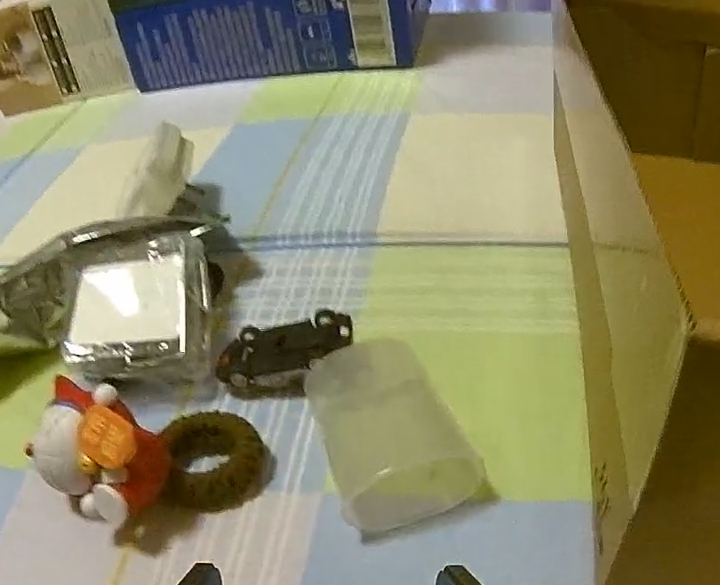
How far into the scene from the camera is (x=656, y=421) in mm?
146

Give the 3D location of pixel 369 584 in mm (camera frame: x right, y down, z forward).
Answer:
(4, 105, 225)

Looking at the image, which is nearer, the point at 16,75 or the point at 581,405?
the point at 581,405

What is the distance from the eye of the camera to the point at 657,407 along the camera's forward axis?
0.144 metres

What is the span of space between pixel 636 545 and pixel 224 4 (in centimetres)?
57.8

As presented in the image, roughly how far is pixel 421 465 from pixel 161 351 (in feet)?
0.450

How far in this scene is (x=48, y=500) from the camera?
27.4cm

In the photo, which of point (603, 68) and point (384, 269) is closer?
point (384, 269)

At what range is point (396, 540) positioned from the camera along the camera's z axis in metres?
0.239

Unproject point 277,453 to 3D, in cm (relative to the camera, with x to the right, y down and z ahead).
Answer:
(-3.5, 6.9, 28.0)

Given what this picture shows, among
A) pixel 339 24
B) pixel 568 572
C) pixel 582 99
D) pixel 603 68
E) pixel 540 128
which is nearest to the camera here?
pixel 568 572

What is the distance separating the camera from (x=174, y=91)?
645 mm

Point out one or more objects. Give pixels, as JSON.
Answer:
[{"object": "brown fuzzy ring", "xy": [218, 463]}]

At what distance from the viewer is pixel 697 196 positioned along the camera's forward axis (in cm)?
39.9

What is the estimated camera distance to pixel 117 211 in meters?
0.431

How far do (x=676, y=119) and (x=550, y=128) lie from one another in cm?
10.0

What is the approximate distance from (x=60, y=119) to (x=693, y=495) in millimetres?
685

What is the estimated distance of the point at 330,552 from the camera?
0.783 ft
